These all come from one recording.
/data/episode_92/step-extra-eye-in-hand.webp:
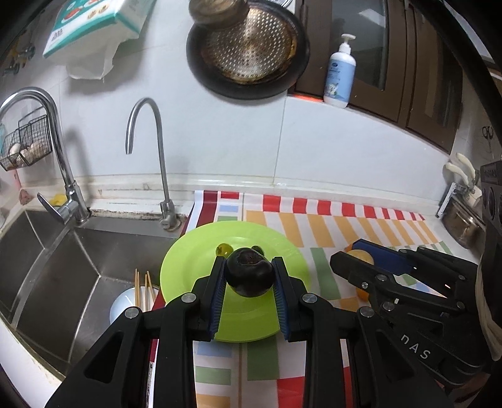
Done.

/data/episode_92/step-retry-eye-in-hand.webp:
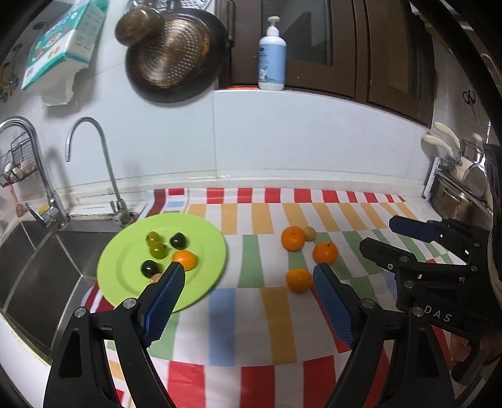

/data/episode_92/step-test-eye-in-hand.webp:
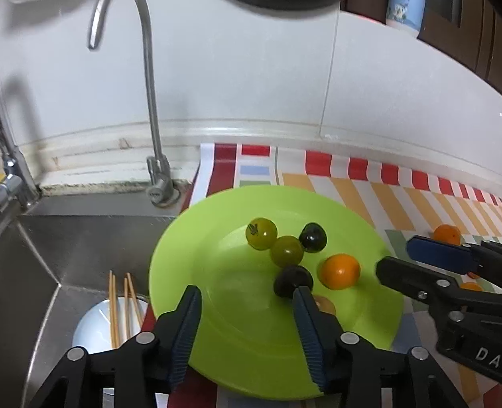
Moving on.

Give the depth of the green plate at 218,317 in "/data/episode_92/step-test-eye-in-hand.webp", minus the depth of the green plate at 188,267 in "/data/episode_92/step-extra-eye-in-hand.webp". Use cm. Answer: -11.1 cm
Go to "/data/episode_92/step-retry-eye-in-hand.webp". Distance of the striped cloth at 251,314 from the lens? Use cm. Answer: approximately 21.5 cm
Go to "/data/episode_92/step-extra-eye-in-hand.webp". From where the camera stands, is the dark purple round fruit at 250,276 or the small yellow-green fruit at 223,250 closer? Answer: the dark purple round fruit
